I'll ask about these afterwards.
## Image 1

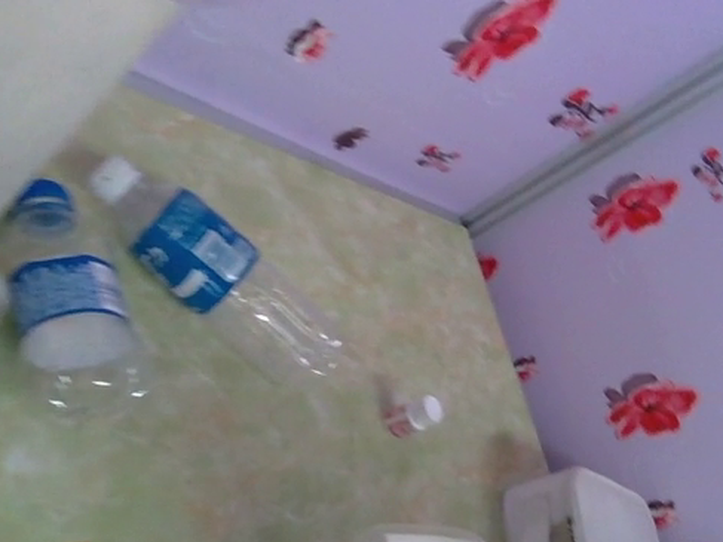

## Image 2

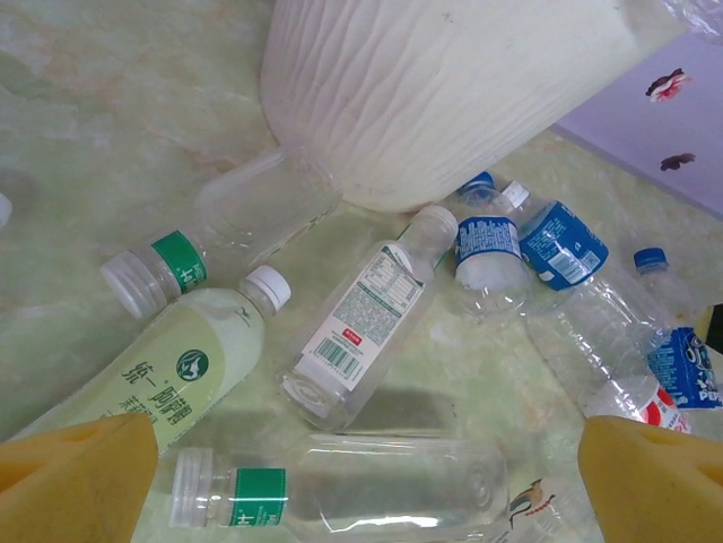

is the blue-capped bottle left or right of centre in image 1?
Left.
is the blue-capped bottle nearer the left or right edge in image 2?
Right.
